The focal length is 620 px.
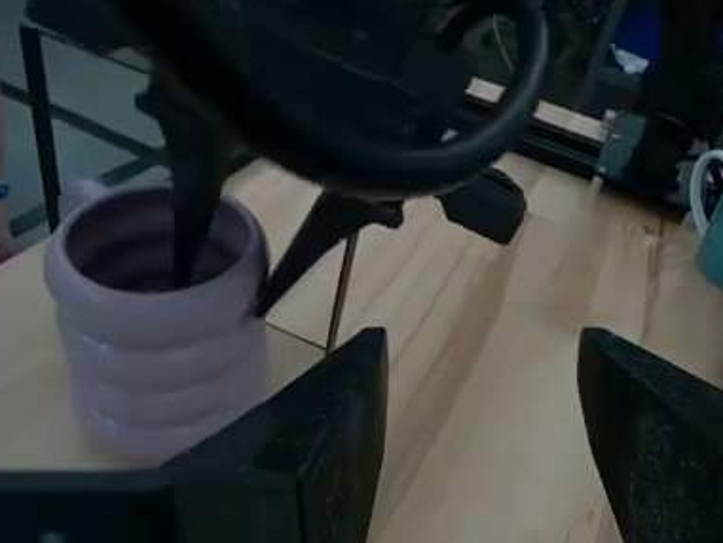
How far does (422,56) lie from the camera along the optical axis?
0.564 feet

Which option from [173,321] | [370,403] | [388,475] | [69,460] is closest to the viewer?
[370,403]

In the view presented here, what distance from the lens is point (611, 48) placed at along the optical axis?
7.835 feet

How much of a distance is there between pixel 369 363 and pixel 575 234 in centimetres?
54.2

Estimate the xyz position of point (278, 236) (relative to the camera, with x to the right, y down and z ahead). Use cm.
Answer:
(-6.7, -2.9, 51.9)

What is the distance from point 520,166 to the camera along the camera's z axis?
2.231ft

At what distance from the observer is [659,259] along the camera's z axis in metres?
0.57

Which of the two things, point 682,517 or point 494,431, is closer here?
point 682,517

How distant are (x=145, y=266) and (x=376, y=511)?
17.9cm

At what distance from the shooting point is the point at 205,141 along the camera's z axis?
0.751ft

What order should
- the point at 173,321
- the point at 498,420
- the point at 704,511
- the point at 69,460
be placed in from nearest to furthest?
the point at 704,511
the point at 173,321
the point at 69,460
the point at 498,420

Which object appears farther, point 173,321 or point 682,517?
point 173,321

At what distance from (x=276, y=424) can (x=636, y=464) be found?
4.8cm

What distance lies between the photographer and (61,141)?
2180 millimetres

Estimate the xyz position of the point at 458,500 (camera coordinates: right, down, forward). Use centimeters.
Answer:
(5.6, 13.2, 35.3)

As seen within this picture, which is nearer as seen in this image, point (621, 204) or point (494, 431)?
point (494, 431)

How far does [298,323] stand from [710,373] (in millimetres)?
323

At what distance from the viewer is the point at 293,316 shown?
450mm

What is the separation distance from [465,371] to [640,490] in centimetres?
35.6

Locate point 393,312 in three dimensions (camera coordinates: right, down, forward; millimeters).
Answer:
(26, 31, 468)

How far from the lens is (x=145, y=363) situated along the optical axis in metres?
0.25

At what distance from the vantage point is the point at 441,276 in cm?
50.9

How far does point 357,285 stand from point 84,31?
30.7 cm
